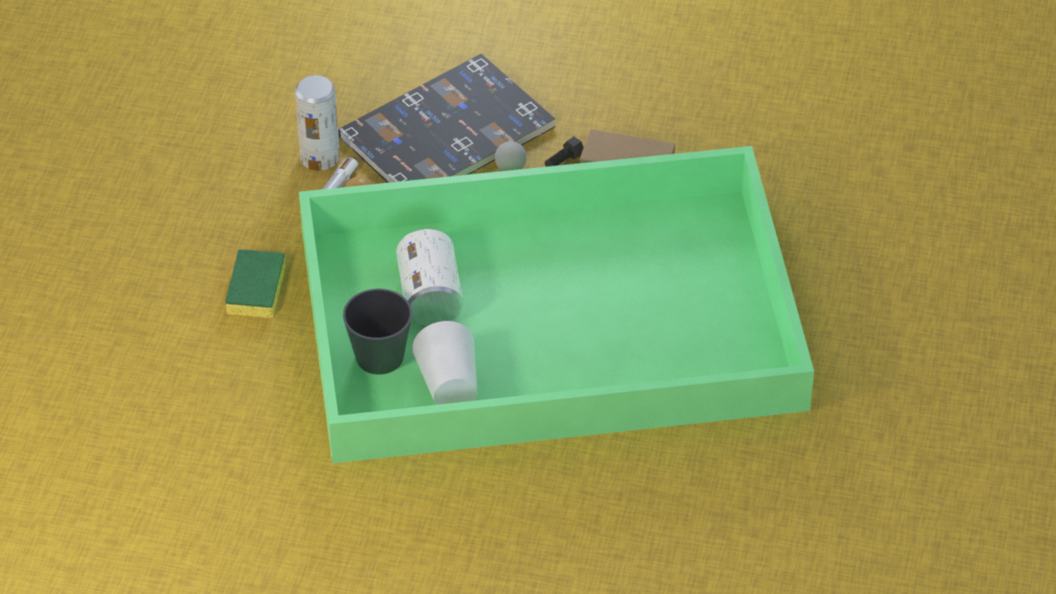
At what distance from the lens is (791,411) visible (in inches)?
149.08

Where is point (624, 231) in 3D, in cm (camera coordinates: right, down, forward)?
(12.7, -8.6, 399.6)

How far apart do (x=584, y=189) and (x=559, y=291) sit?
159 millimetres

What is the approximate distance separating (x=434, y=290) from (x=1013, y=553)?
2.599 ft

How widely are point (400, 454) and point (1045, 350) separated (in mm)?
836

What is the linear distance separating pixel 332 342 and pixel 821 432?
2.074 feet

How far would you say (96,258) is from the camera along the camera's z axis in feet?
13.013

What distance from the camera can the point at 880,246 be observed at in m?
3.983

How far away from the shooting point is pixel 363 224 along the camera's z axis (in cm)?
398.9

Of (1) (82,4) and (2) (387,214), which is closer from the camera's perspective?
(2) (387,214)

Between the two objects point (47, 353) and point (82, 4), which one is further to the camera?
point (82, 4)

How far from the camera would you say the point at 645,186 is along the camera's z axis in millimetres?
4013

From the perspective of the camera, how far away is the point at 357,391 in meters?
3.807

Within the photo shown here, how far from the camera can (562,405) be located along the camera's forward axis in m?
3.713

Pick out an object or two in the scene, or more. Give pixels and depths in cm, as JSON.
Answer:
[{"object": "sponge", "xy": [255, 283], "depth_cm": 390.1}, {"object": "bolt", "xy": [566, 152], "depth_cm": 407.5}]

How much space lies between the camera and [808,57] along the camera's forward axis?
13.876 feet

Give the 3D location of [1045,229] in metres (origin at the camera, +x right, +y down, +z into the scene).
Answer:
(0.684, -0.089, 4.004)
